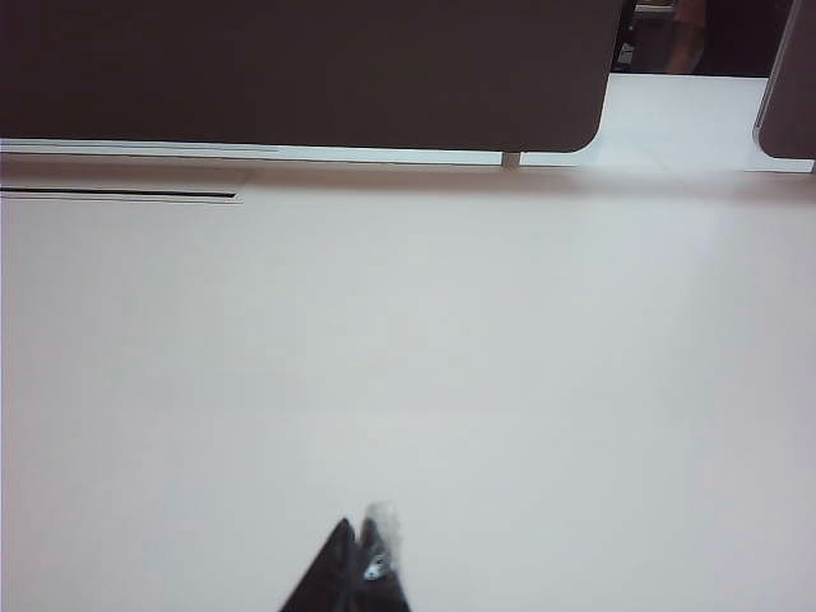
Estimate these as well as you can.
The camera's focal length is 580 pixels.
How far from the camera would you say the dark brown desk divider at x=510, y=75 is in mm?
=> 670 mm
